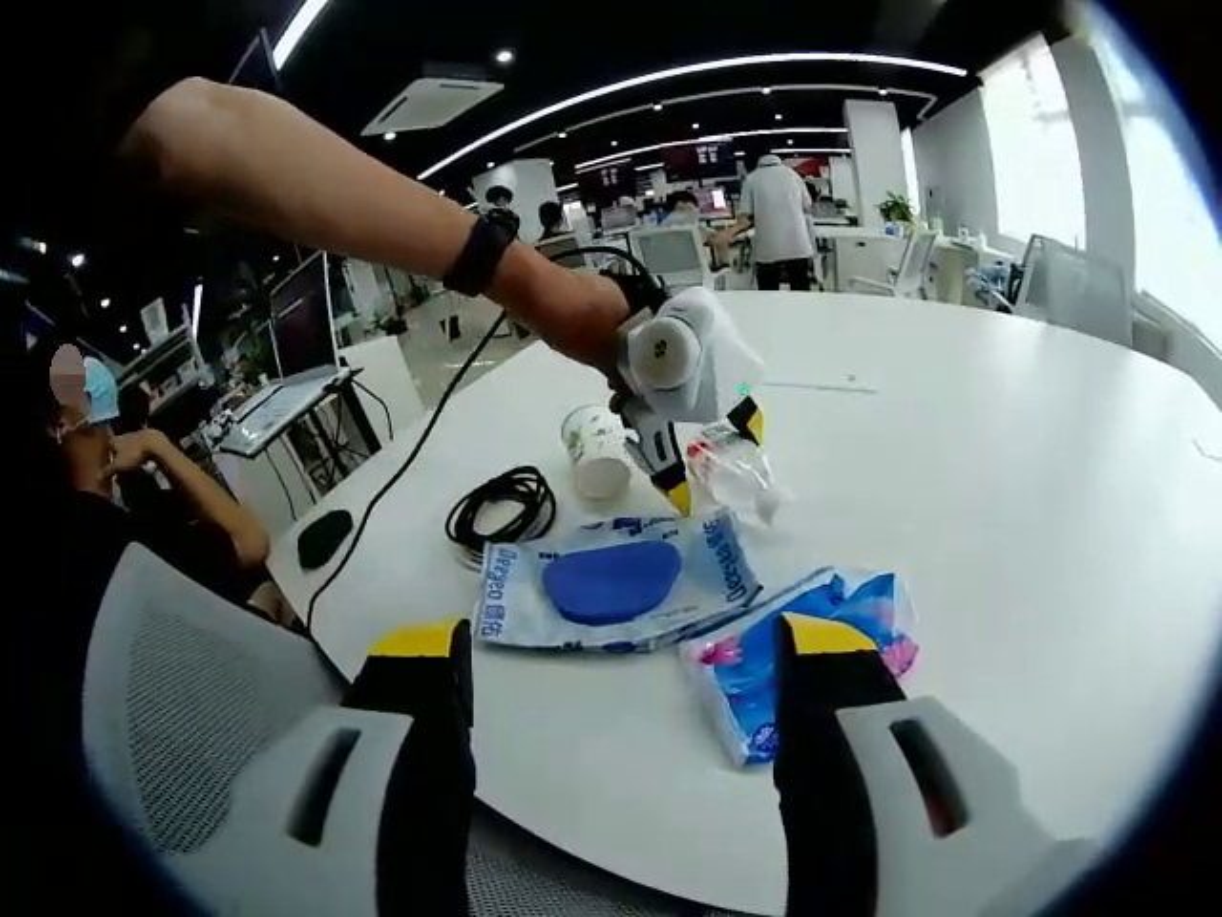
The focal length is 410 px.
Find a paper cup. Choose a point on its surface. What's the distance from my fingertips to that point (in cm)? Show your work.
Where the fingertips would meet: pixel (650, 616), depth ≈ 12.8 cm
Paper cup: pixel (592, 430), depth ≈ 39.2 cm
Ahead = object depth - fingertip depth = 39.2 - 12.8 = 26.4 cm
Right of the fingertips ≈ -3.5 cm
Down from the fingertips ≈ -7.6 cm
Distance = sqrt(ahead^2 + right^2 + down^2) = sqrt(26.4^2 + (-3.5)^2 + (-7.6)^2) = 27.7 cm
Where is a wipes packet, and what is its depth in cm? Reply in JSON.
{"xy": [715, 587], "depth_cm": 26.8}
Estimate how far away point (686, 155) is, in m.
2.497
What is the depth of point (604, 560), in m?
0.313
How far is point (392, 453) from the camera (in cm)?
59.6
